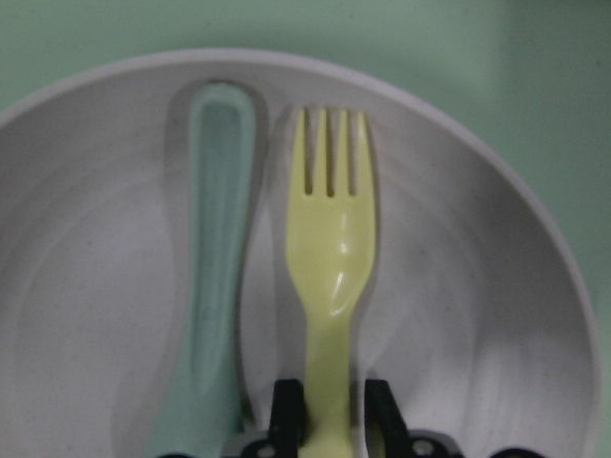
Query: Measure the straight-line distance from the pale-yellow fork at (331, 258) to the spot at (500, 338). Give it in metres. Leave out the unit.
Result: 0.060
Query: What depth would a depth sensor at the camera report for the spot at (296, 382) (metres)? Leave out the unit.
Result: 0.153
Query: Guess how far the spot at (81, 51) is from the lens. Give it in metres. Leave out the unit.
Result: 0.132
